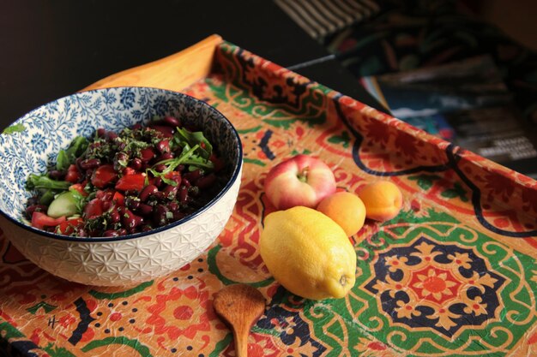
Prompt: Find the depth of the chopped tomato at (45, 220). Reply in plain English.
Response: Roughly 79.6 centimeters from the viewpoint.

Prompt: For this image, determine the depth of the apricot at (344, 211). Reply in plain English.
Response: Approximately 83.9 centimeters.

Prompt: Need the farther of pixel (50, 62) and pixel (15, 205) from the camera. Reply in plain English.
Response: Pixel (50, 62), by depth.

Prompt: How far does the camera sit from the lemon at (308, 253)? Reply in plain English.
Response: 76.7 centimeters.

